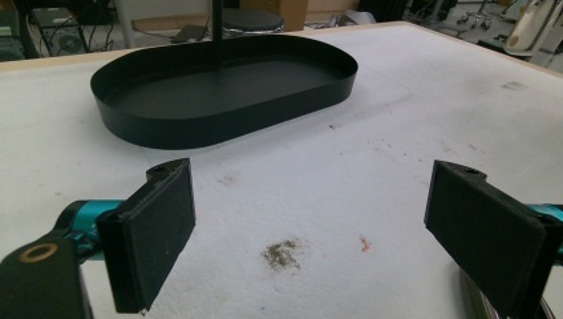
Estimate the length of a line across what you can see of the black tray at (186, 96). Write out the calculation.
Real size ≈ 28.0 cm
Edge pixels: (100, 108), (356, 71)
Apparent size = √((356 - 100)² + (108 - 71)²) = 259 px
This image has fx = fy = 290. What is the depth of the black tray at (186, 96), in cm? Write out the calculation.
Distance from the camera = focal length · real size / apparent size = 290 · 28.0 / 259 = 31.4 cm
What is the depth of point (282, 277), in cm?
16.6
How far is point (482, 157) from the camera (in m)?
0.28
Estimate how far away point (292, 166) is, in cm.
24.0
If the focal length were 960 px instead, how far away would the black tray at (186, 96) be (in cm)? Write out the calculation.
Distance from the camera = focal length · real size / apparent size = 960 · 28.0 / 259 = 103.8 cm
